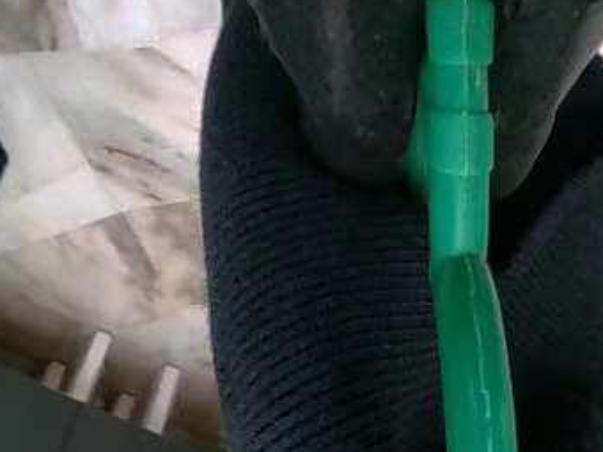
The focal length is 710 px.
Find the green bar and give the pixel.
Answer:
(463, 110)

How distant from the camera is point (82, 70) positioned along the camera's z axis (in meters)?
1.042

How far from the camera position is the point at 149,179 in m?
1.198

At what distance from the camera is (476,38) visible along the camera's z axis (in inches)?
2.34

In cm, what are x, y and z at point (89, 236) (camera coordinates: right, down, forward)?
(-39.6, 1.9, 134.7)

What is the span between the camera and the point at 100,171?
1202mm

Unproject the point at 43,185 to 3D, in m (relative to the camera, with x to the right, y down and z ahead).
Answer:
(-0.447, -0.072, 1.255)

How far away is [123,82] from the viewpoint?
1046 millimetres

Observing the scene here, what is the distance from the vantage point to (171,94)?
1.049m

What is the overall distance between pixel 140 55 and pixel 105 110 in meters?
0.133

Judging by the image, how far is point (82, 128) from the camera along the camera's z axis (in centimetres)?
113.1

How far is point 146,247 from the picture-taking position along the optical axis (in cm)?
134.5
